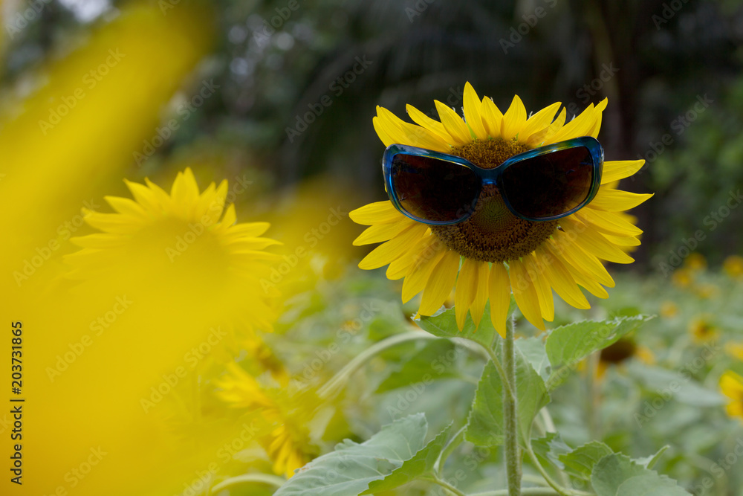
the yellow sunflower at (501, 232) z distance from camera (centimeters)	50.7
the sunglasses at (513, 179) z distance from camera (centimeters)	47.4
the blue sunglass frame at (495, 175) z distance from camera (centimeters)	47.5
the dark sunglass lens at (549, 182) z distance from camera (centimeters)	47.0
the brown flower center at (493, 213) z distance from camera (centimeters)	49.8
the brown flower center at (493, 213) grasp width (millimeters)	82
